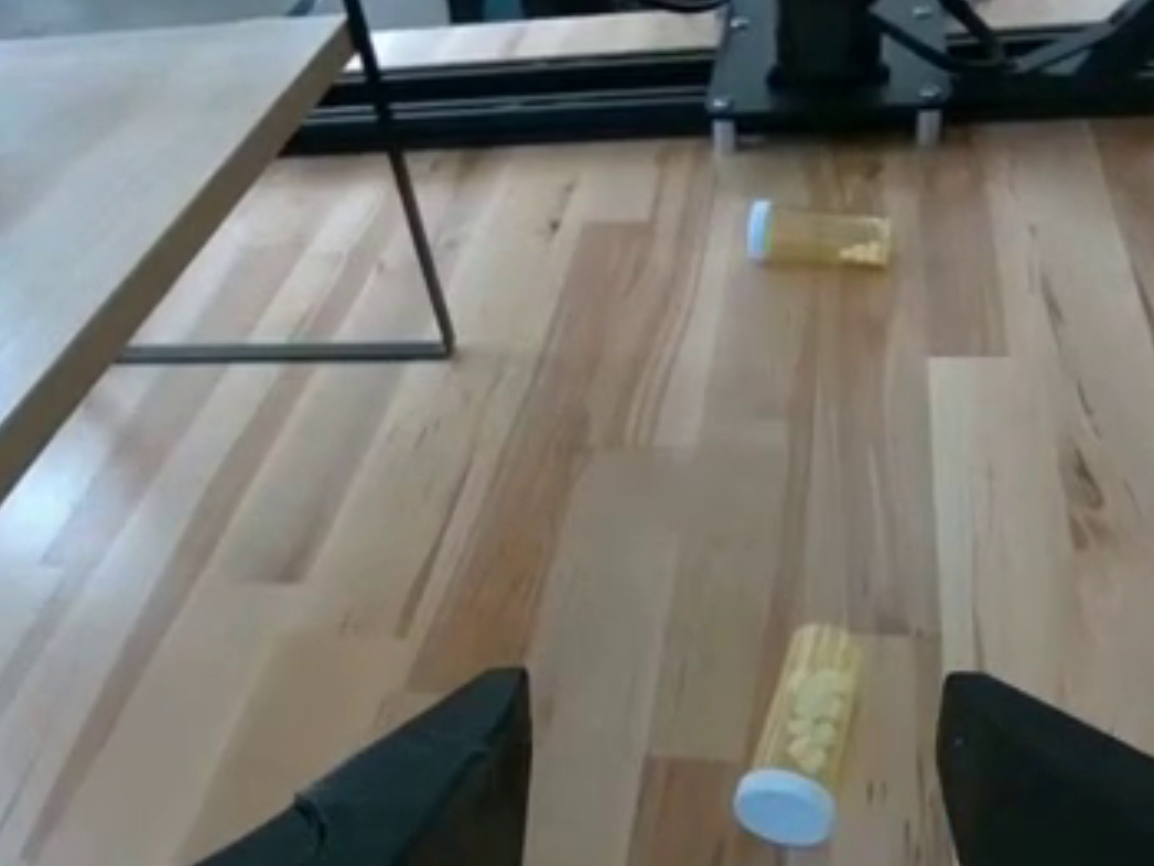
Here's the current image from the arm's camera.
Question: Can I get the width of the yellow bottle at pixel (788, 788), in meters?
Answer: Maybe 0.023m.

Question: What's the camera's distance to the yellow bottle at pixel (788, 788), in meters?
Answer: Around 0.280m.

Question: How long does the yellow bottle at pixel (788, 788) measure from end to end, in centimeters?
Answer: Best guess, 6.6cm.

